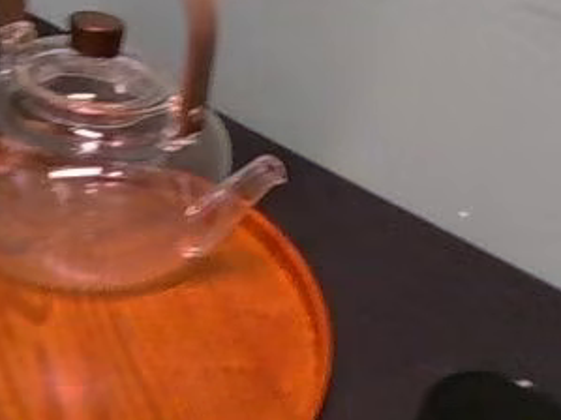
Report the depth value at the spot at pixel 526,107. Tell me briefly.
Roughly 46.6 cm from the viewpoint.
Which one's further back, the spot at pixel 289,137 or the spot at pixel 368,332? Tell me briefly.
I think the spot at pixel 289,137.
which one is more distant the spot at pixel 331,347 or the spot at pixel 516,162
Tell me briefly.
The spot at pixel 516,162 is more distant.
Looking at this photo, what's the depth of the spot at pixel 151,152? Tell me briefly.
About 36.7 cm from the camera.
